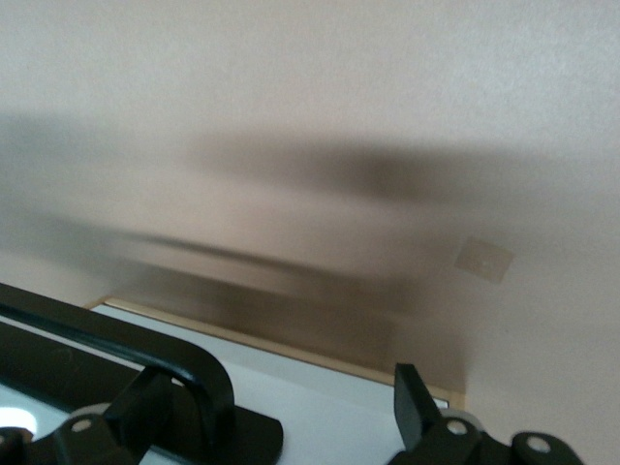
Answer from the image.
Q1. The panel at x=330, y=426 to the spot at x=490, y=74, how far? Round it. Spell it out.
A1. twenty-three centimetres

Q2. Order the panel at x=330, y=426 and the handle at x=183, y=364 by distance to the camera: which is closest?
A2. the handle

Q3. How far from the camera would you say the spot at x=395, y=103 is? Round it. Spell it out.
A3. twenty-two centimetres

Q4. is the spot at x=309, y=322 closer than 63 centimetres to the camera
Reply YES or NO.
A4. YES

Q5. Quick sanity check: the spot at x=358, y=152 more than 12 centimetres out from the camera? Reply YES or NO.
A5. YES

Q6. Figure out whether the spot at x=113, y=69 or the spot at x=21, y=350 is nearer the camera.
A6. the spot at x=21, y=350

